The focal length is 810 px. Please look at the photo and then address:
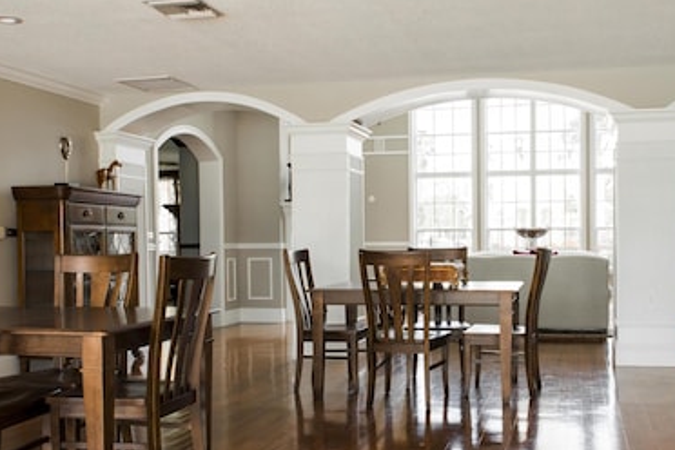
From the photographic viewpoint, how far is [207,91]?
286 inches

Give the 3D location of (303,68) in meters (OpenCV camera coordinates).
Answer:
(-0.25, -1.21, 6.43)

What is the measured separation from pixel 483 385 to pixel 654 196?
218 cm

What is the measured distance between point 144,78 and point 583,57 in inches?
139

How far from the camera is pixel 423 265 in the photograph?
15.1 feet

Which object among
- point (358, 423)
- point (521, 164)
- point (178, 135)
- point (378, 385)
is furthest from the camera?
point (521, 164)

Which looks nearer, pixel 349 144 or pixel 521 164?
pixel 349 144

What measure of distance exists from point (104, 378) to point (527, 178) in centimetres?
1137

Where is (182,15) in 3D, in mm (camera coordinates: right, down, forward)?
(-901, -1232, 4997)

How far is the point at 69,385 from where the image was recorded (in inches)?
133

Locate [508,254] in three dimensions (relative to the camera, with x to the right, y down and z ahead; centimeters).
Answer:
(171, 30, 796)

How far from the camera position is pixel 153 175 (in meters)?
8.39

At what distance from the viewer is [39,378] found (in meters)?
3.57

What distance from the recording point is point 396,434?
13.5 ft

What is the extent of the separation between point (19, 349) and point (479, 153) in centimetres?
1135

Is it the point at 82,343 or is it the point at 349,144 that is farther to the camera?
the point at 349,144

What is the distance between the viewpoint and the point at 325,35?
5.40 metres

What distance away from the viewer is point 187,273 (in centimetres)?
307

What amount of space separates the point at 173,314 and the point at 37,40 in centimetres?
325

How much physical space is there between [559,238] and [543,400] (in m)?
8.79

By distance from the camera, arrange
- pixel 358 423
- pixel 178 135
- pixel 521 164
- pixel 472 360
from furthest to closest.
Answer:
pixel 521 164 → pixel 178 135 → pixel 472 360 → pixel 358 423

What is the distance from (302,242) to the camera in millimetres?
7250
